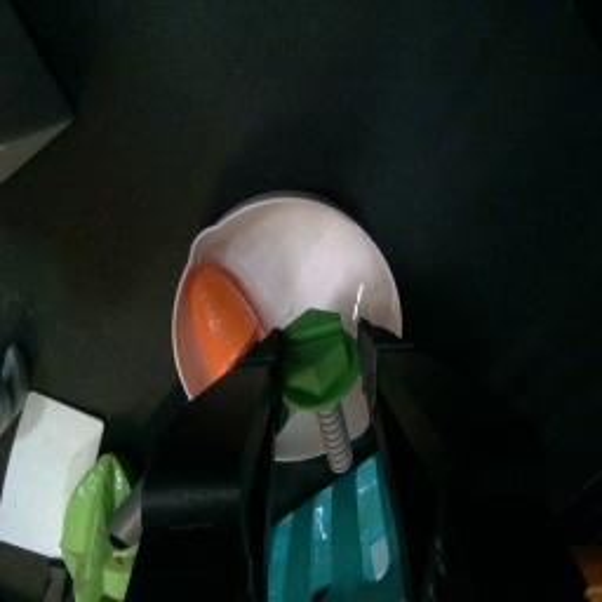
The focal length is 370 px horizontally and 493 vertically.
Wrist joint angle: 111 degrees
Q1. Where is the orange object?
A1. The orange object is in the white bowl.

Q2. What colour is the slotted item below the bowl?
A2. Teal

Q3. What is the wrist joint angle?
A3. 111 degrees

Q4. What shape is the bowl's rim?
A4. It is round with a small pouring spout.

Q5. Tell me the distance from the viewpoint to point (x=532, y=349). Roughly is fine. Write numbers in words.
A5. Two hundred fifty-five millimetres

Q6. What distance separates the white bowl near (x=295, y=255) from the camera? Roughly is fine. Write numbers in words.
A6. Two hundred twenty-three millimetres

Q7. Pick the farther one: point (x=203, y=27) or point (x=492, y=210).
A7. Point (x=492, y=210)

